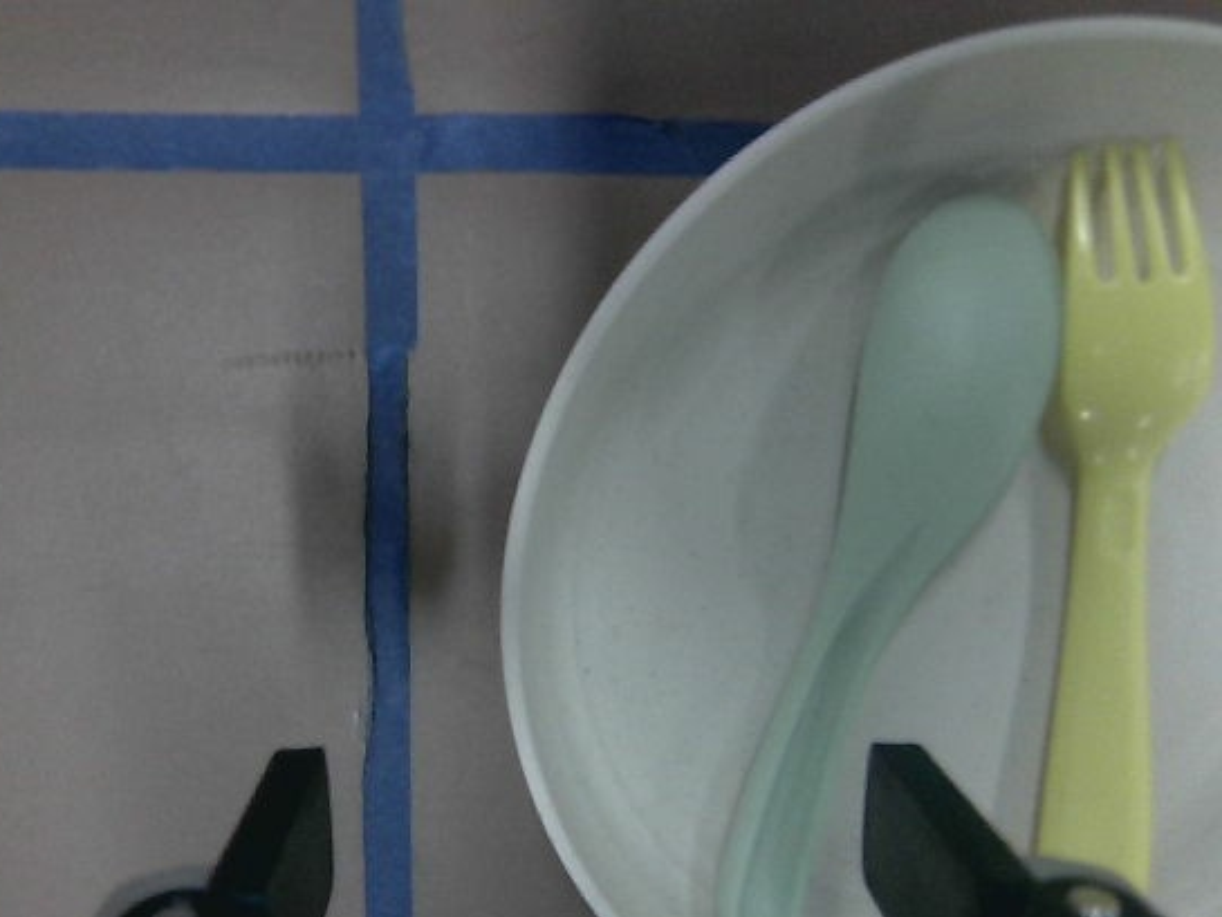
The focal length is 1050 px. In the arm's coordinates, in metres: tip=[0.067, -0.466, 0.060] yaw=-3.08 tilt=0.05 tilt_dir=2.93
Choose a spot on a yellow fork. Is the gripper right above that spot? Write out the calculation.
Yellow fork: pixel (1135, 375)
Spot straight below the gripper: (575, 675)
Offset right in the picture ≈ 0.101 m
Offset up in the picture ≈ 0.058 m
Picture right, in the arm's axes = (cos(yaw), sin(yaw)) = (cos(-3.08), sin(-3.08)) = (-0.998, -0.062)
Picture up, in the arm's axes = (-sin(yaw), cos(yaw)) = (0.062, -0.998)
Move = offset right · picture right + offset up · picture up = 0.101 · (-0.998, -0.062) + 0.058 · (0.062, -0.998) = (-0.097, -0.064) m
Goal = tip + move = (0.067, -0.466) + (-0.097, -0.064) = (-0.030, -0.530) m
Distance to move = √((-0.097)² + (-0.064)²) = 0.116 m
Lined up (within 0.02 m)? 0.116 ≥ 0.02, so no
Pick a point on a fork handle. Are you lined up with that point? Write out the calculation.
Fork handle: pixel (1095, 817)
Spot straight below the gripper: (575, 675)
Offset right in the picture ≈ 0.103 m
Offset up in the picture ≈ -0.029 m
Picture right, in the arm's axes = (cos(yaw), sin(yaw)) = (cos(-3.08), sin(-3.08)) = (-0.998, -0.062)
Picture up, in the arm's axes = (-sin(yaw), cos(yaw)) = (0.062, -0.998)
Move = offset right · picture right + offset up · picture up = 0.103 · (-0.998, -0.062) + (-0.029) · (0.062, -0.998) = (-0.105, 0.023) m
Goal = tip + move = (0.067, -0.466) + (-0.105, 0.023) = (-0.038, -0.443) m
Distance to move = √((-0.105)² + 0.023²) = 0.107 m
Lined up (within 0.02 m)? 0.107 ≥ 0.02, so no
